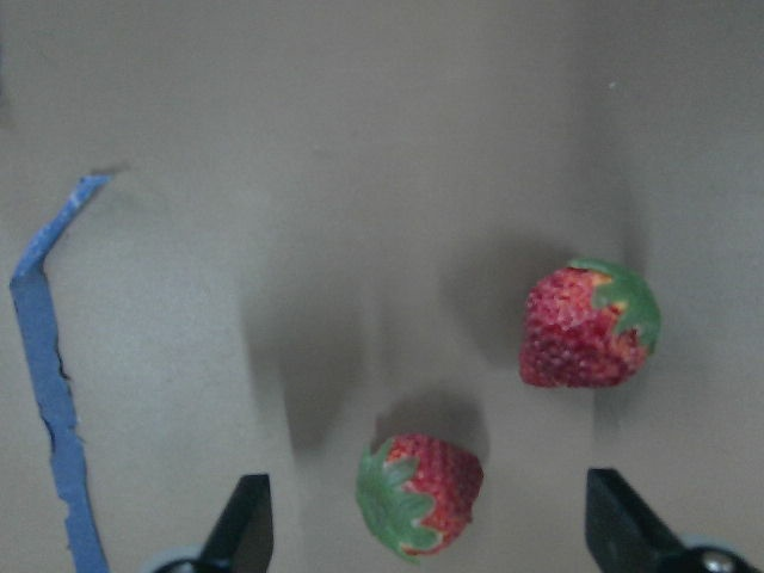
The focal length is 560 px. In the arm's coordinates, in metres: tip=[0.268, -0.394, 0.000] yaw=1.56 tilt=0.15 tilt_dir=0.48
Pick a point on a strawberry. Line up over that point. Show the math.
Strawberry: pixel (418, 486)
Where the gripper would land: (426, 487)
Error right in the picture ≈ -0.004 m
Error up in the picture ≈ 0.009 m
Picture right, in the arm's axes = (cos(yaw), sin(yaw)) = (cos(1.56), sin(1.56)) = (0.011, 1.000)
Picture up, in the arm's axes = (-sin(yaw), cos(yaw)) = (-1.000, 0.011)
Move = error right * picture right + error up * picture up = -0.004 * (0.011, 1.000) + 0.009 * (-1.000, 0.011) = (-0.009, -0.004) m
Goal = tip + move = (0.268, -0.394) + (-0.009, -0.004) = (0.259, -0.398) m
Distance to move = sqrt((-0.009)^2 + (-0.004)^2) = 0.010 m
Lined up before moving (within 0.02 m)? 0.010 < 0.02, so yes
